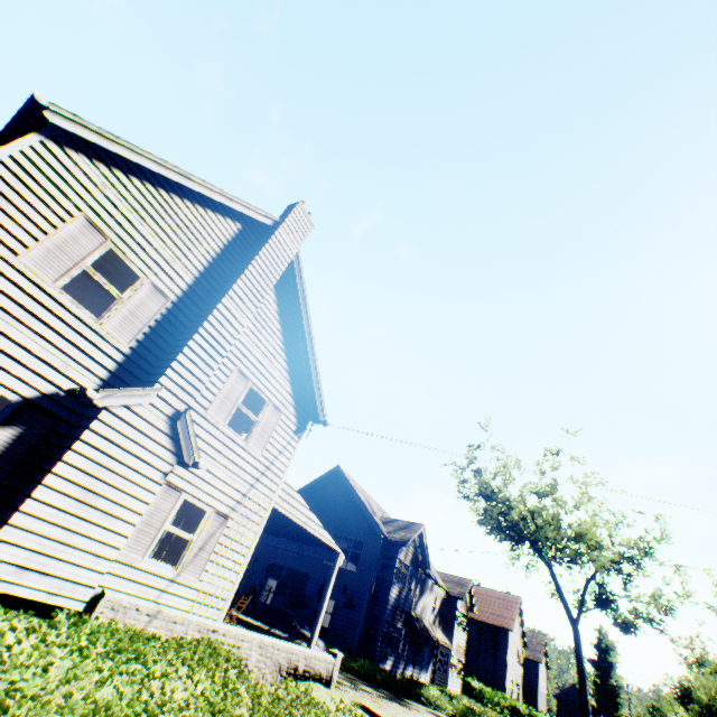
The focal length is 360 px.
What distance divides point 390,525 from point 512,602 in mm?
31008

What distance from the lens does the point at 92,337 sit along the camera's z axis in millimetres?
7488

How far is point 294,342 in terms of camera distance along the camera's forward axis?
12.8 m

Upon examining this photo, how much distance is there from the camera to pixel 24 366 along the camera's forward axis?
257 inches

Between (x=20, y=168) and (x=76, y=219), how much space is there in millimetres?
1085

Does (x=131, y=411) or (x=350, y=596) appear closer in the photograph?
(x=131, y=411)

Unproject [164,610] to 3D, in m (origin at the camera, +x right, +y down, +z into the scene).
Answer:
(-4.42, 5.72, 8.16)

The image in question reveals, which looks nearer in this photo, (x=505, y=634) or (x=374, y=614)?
(x=374, y=614)

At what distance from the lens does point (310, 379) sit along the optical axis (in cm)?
1330

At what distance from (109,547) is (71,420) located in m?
2.58

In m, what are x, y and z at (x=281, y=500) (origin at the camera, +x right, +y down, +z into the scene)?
(-2.53, 4.66, 11.80)

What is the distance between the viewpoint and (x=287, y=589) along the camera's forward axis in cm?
2480

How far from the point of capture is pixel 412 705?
16797 mm

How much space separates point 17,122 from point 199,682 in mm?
11830

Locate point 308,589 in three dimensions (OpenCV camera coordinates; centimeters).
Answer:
(-336, 1561, 2419)

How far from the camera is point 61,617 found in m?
6.47

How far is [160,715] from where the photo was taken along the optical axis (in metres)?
6.03

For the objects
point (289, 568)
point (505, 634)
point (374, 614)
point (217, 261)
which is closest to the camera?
point (217, 261)

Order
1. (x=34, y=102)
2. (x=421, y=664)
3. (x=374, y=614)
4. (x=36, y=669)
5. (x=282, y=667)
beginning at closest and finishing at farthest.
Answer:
1. (x=36, y=669)
2. (x=34, y=102)
3. (x=282, y=667)
4. (x=374, y=614)
5. (x=421, y=664)

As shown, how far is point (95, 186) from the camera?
7.73m

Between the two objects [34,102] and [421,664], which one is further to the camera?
[421,664]

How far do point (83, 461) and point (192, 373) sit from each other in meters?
2.76

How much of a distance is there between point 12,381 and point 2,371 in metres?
0.22
